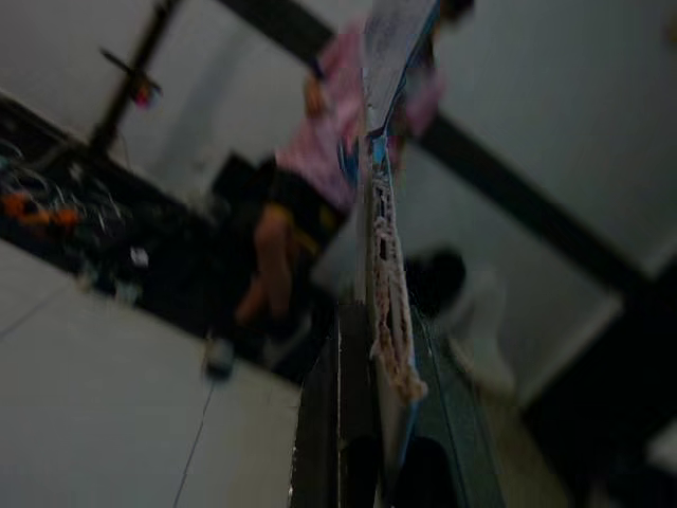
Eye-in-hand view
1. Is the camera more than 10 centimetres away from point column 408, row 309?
No.
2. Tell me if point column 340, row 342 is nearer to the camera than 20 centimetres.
Yes.
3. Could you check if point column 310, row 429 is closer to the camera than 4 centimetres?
No.
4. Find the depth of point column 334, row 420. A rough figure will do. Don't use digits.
Seven centimetres.
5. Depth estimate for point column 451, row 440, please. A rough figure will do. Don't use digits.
Seven centimetres.
